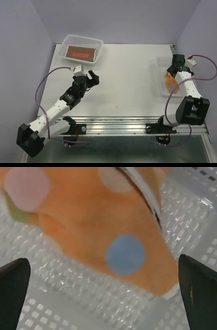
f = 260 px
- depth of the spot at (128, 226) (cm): 25.7
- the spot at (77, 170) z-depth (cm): 24.1
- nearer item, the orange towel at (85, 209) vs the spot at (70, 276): orange towel at (85, 209)
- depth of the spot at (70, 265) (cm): 29.2
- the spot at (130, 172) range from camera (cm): 24.0
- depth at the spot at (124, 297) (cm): 29.5
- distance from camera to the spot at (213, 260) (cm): 26.0
